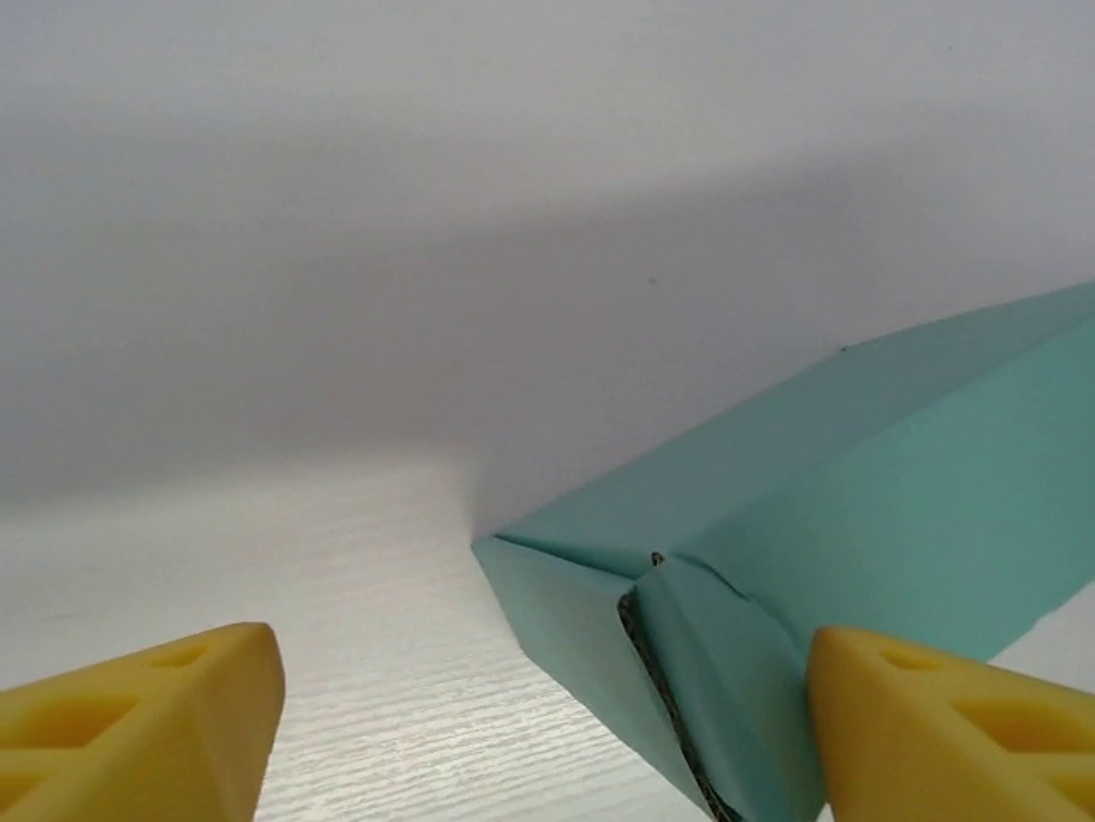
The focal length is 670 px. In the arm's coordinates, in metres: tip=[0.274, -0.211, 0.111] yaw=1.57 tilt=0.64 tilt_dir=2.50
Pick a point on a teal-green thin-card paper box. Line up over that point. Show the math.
Teal-green thin-card paper box: at (902, 492)
Spot straight below the gripper: (412, 552)
Error right in the image ≈ 0.058 m
Error up in the image ≈ 0.022 m
Image right, in the arm's axes = (cos(yaw), sin(yaw)) = (cos(1.57), sin(1.57)) = (0.001, 1.000)
Image up, in the arm's axes = (-sin(yaw), cos(yaw)) = (-1.000, 0.001)
Move = error right · image right + error up · image up = 0.058 · (0.001, 1.000) + 0.022 · (-1.000, 0.001) = (-0.022, 0.058) m
Target = tip + move = (0.274, -0.211) + (-0.022, 0.058) = (0.252, -0.153) m
Distance to move = √((-0.022)² + 0.058²) = 0.062 m
Lined up before moving (within 0.02 m)? 0.062 ≥ 0.02, so no
